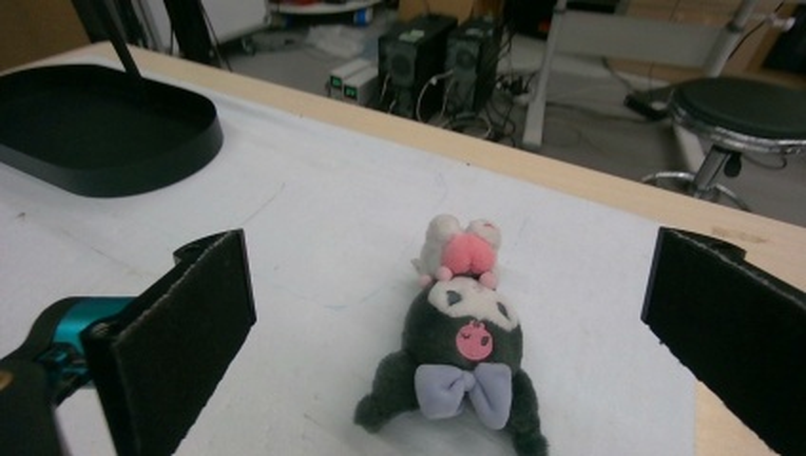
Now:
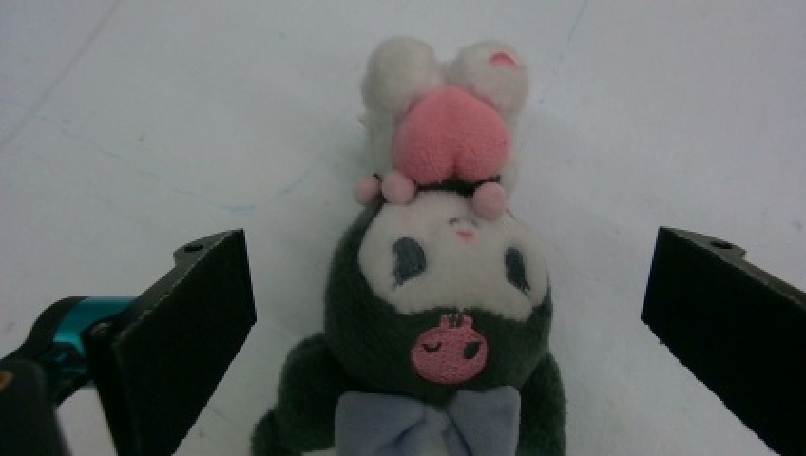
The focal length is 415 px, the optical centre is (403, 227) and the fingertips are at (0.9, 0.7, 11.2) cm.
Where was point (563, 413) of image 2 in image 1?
[536, 403]
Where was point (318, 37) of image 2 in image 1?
[383, 225]
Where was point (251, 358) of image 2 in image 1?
[338, 390]
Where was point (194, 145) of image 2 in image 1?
[309, 273]
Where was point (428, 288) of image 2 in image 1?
[464, 308]
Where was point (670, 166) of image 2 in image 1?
[580, 295]
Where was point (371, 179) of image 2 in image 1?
[427, 275]
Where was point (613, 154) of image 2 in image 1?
[549, 288]
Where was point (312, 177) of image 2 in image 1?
[380, 293]
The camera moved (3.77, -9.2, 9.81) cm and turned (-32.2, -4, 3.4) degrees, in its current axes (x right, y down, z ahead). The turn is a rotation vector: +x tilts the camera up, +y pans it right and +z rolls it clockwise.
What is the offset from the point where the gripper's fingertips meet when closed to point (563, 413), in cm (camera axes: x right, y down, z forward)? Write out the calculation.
In image 1: (536, 403)
Lens distortion: small
Without the rotation = (536, 403) rotated by (32.2, 4, -3.4) degrees = (563, 152)
Shift in y = 152 - 413 = -261 px
Pixels from centre = 152 - 227 = -75 px
Depth = (focal length * move down - pixels from centre * move ahead) / shift = (415 * (-9.2) - (-75) * 9.81) / (-261) = (-3818 - (-735.75)) / (-261) = -3082.25 / (-261) = 11.8 cm
Right of the camera = (x - centre x) * depth / focal length = (563 - 403) * 11.8 / 415 = 4.5 cm
Down from the camera = (y - centre y) * depth / focal length = (413 - 227) * 11.8 / 415 = 5.3 cm
From the fingertips = (right, down, depth) - fingertips = (4.5, 5.3, 11.8) - (0.9, 0.7, 11.2) = (3.6, 4.6, 0.6) cm
Between the fingers? no
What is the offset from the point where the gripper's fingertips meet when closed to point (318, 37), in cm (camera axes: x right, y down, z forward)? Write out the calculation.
In image 1: (383, 225)
Lens distortion: small
Without the rotation = (383, 225) rotated by (32.2, 4, -3.4) degrees = (404, -36)
Shift in x = 404 - 318 = 86 px
Pixels from centre = 404 - 403 = 1 px
Depth = (focal length * move right - pixels from centre * move ahead) / shift = (415 * 3.77 - 1 * 9.81) / 86 = (1564.55 - 9.81) / 86 = 1554.74 / 86 = 18.1 cm
Right of the camera = (x - centre x) * depth / focal length = (318 - 403) * 18.1 / 415 = -3.7 cm
Down from the camera = (y - centre y) * depth / focal length = (37 - 227) * 18.1 / 415 = -8.3 cm
From the fingertips = (right, down, depth) - fingertips = (-3.7, -8.3, 18.1) - (0.9, 0.7, 11.2) = (-4.6, -9.0, 6.9) cm
Between the fingers? no
